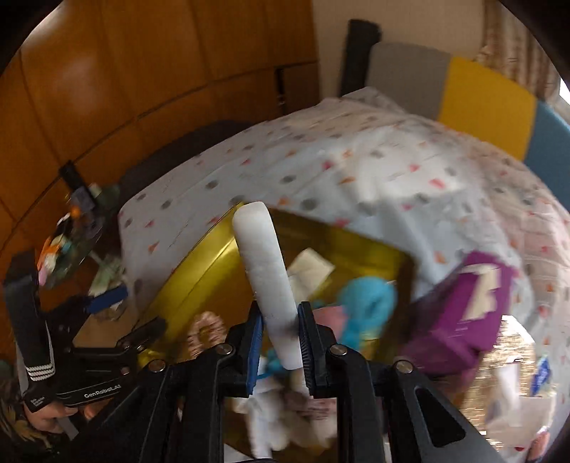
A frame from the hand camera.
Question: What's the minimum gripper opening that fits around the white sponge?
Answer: Approximately 0.018 m

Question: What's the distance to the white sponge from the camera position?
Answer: Approximately 0.099 m

